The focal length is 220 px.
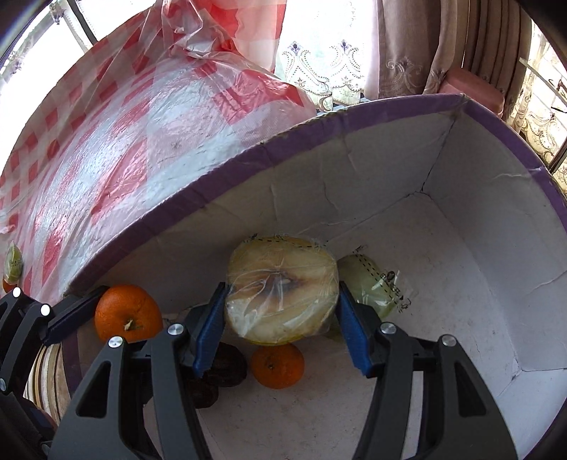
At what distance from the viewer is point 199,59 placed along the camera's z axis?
191 millimetres

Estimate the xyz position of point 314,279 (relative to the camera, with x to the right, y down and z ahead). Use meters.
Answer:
(0.016, 0.023, 0.106)

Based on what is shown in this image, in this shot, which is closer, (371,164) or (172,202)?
(172,202)

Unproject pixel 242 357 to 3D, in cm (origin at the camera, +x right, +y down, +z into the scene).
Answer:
(-2.9, 9.1, 13.9)

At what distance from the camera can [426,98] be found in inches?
3.43

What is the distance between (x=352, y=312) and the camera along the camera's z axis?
88 mm

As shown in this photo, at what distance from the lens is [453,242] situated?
156mm

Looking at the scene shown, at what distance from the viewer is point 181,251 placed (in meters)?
0.112

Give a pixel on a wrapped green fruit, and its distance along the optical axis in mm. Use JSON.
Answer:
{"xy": [372, 287], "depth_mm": 121}

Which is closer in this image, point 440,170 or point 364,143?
point 364,143

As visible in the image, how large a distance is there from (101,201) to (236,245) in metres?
0.103

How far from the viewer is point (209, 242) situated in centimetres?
11.9

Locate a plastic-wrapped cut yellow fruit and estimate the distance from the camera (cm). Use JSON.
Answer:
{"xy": [281, 288], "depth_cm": 10.5}

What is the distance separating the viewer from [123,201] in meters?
0.102

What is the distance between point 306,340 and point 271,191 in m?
0.114

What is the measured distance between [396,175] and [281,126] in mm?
99

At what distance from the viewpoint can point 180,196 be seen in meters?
0.088

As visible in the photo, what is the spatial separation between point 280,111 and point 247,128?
0.020 m

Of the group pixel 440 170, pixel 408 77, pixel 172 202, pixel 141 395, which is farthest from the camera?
pixel 408 77

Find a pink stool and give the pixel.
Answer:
[475,90]
